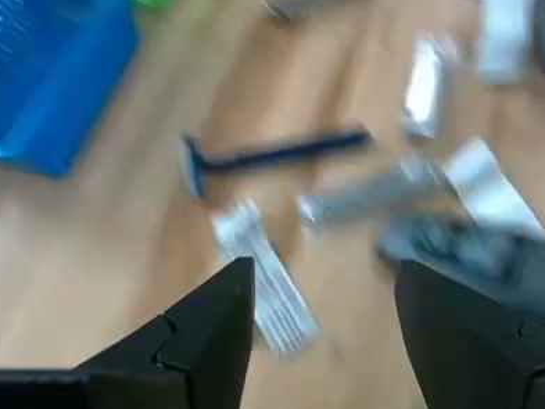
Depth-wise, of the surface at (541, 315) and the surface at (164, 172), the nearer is the surface at (541, 315).
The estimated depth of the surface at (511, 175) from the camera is 10.2 in.
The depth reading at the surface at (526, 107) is 10.9 in.
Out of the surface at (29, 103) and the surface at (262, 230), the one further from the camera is the surface at (29, 103).
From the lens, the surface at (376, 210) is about 10.3 in away.
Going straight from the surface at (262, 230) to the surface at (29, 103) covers 8.0 in.
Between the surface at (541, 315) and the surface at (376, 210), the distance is 3.9 in.
